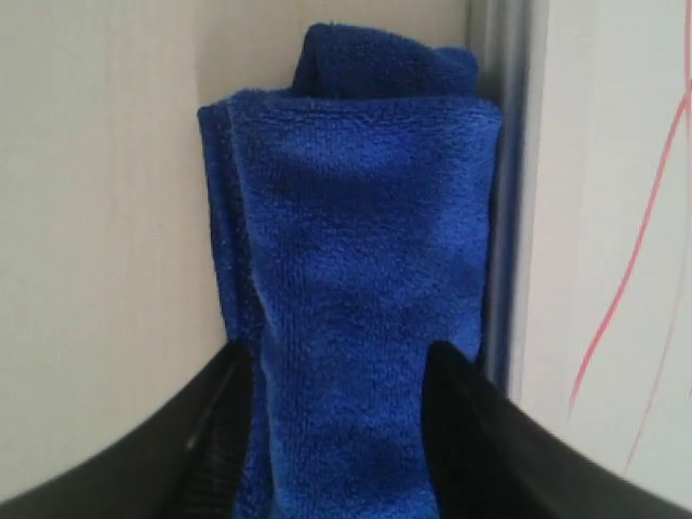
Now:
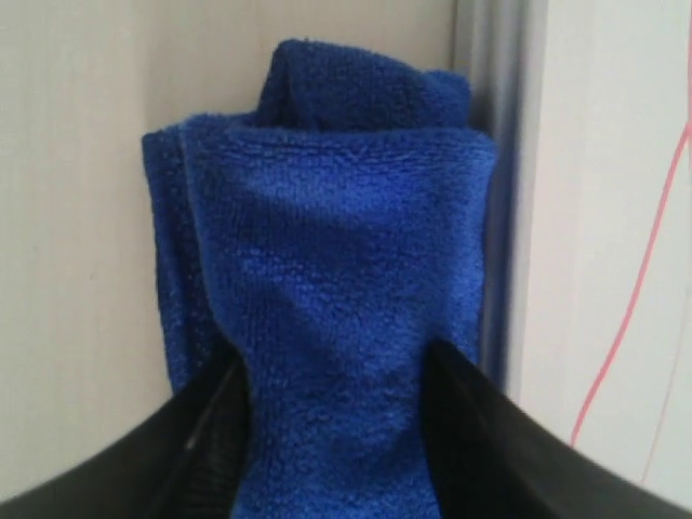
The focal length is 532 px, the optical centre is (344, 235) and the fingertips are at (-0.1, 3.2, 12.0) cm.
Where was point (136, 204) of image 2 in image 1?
[195, 168]
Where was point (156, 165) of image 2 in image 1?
[211, 135]
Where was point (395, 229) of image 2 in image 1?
[405, 182]
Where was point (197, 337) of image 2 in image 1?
[244, 279]
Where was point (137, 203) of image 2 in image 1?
[196, 167]
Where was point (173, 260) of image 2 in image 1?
[225, 213]
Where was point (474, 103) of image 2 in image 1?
[486, 75]
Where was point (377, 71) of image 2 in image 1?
[391, 49]
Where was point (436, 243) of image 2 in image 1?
[440, 194]
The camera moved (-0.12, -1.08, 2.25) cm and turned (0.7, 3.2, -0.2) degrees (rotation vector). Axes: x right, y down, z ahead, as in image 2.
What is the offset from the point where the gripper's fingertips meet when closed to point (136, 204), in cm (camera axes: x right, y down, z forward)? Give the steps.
Match in image 1: (195, 168)
Lens distortion: small
With the camera's turn undone = (195, 168) rotated by (-0.7, -3.2, 0.2) degrees = (163, 173)
Shift in y = 173 − 204 = -31 px
Pixels from centre = 173 − 235 = -62 px
Depth = (focal length × move down − pixels from centre × move ahead) ÷ shift = (532 × (-1.08) − (-62) × 2.25) ÷ (-31) = (-574.56 − (-139.5)) ÷ (-31) = -435.06 ÷ (-31) = 14.0 cm
Right of the camera = (x − centre x) × depth ÷ focal length = (136 − 344) × 14.0 ÷ 532 = -5.5 cm
Down from the camera = (y − centre y) × depth ÷ focal length = (204 − 235) × 14.0 ÷ 532 = -0.8 cm
Offset = (right, down, depth) − fingertips = (-5.5, -0.8, 14.0) − (-0.1, 3.2, 12.0) = (-5.4, -4.0, 2.0) cm
Would closing now pinch that exact spot? no
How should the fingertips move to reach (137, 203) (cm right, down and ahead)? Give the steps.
Match in image 1: (196, 167)
Lens distortion: small
With the camera's turn undone = (196, 167) rotated by (-0.7, -3.2, 0.2) degrees = (164, 172)
Shift in y = 172 − 203 = -31 px
Pixels from centre = 172 − 235 = -63 px
Depth = (focal length × move down − pixels from centre × move ahead) ÷ shift = (532 × (-1.08) − (-63) × 2.25) ÷ (-31) = (-574.56 − (-141.75)) ÷ (-31) = -432.81 ÷ (-31) = 14.0 cm
Right of the camera = (x − centre x) × depth ÷ focal length = (137 − 344) × 14.0 ÷ 532 = -5.4 cm
Down from the camera = (y − centre y) × depth ÷ focal length = (203 − 235) × 14.0 ÷ 532 = -0.8 cm
Offset = (right, down, depth) − fingertips = (-5.4, -0.8, 14.0) − (-0.1, 3.2, 12.0) = (-5.3, -4.0, 2.0) cm
Would closing now pinch that exact spot? no
